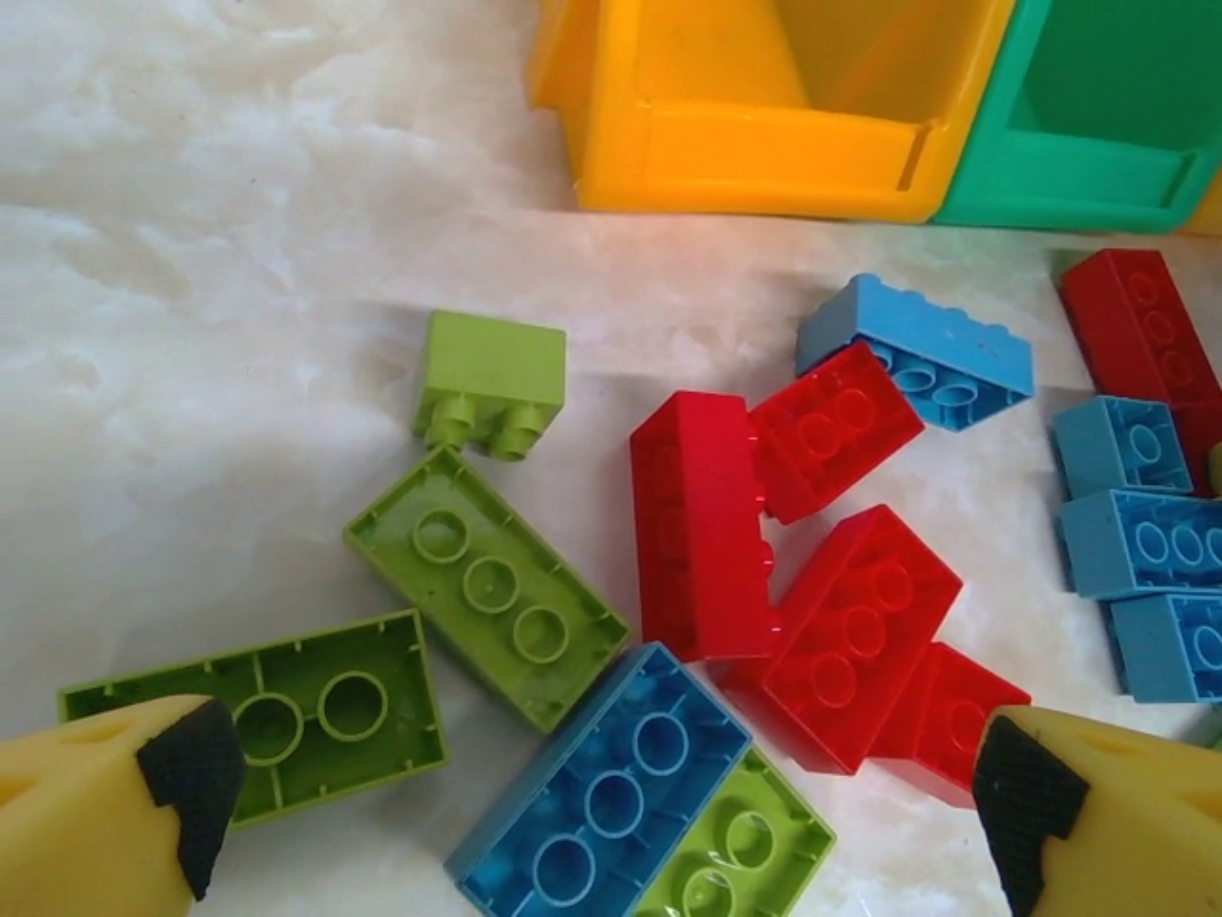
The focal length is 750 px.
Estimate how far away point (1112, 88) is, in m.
0.299
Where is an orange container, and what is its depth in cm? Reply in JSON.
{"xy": [888, 65], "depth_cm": 25.1}
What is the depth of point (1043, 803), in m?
0.081
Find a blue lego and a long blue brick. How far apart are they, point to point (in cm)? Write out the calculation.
Blue lego: pixel (961, 371), depth ≈ 21.8 cm
Long blue brick: pixel (1169, 635), depth ≈ 22.4 cm
Difference in the image plane ≈ 10.3 cm
Depth difference = 22.4 - 21.8 = 0.6 cm
Straight-line distance = √(difference in the image plane² + depth difference²) = √(10.3² + 0.6²) = 10.3 cm
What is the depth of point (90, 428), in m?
0.166
